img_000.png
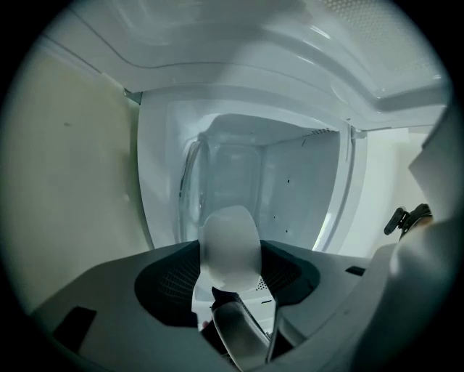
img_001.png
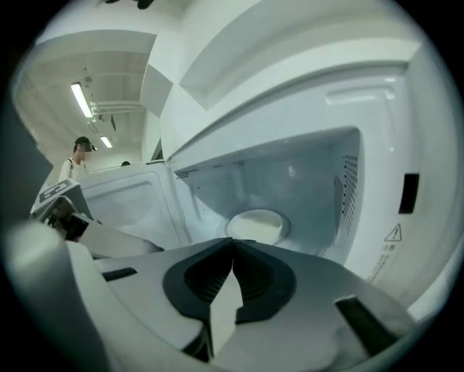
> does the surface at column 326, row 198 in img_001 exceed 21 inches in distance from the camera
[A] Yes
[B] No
B
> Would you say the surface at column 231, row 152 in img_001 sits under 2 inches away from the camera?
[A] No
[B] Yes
A
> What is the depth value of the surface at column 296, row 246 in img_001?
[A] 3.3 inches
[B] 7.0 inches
B
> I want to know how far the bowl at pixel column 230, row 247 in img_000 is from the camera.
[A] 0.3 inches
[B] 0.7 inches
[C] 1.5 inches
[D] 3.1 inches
D
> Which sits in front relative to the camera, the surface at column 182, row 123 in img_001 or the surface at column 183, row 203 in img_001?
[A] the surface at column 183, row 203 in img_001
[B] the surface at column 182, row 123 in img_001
A
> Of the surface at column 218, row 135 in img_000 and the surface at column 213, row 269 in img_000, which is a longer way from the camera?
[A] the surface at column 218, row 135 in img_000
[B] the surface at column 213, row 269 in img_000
A
